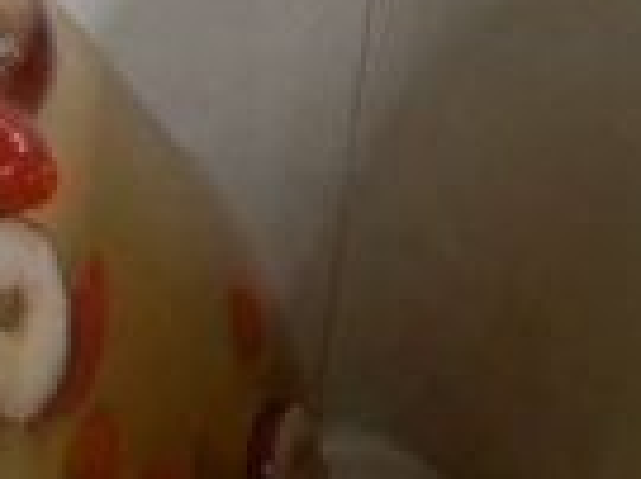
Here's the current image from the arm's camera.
Input: The tilted brown paper cup at column 410, row 291 — depth?
a. 5.2 in
b. 10.0 in
Output: a.
Input: Estimate the true distance between point column 581, row 11 and point column 192, row 73.
a. 0.7 in
b. 1.5 in
Output: b.
Input: Depth comparison between point column 396, row 301 and point column 173, row 106: which is farther?
a. point column 396, row 301
b. point column 173, row 106
Output: a.
Input: Camera distance of point column 244, row 139?
a. 6.6 in
b. 3.1 in
c. 4.5 in
Output: c.
Input: camera to point column 557, row 367 distance pls
a. 2.4 in
b. 1.3 in
c. 4.6 in
d. 8.5 in
Output: c.
